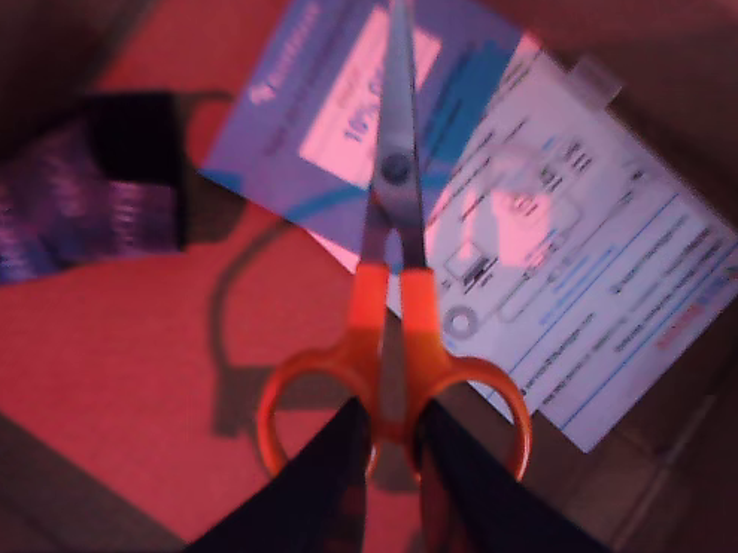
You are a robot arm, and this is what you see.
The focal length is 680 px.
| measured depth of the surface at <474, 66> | 8 in |
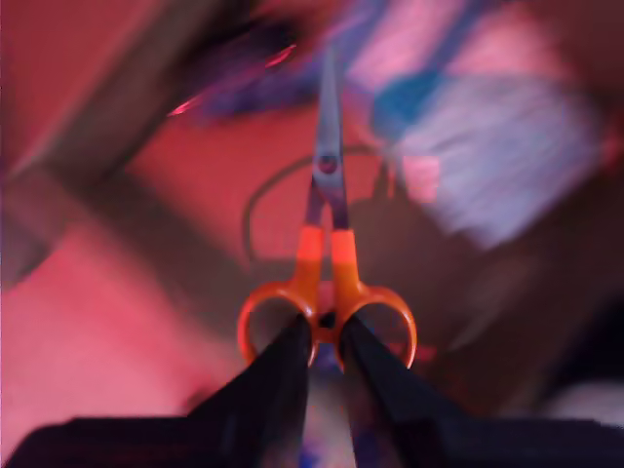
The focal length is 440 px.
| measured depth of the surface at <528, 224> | 9 in |
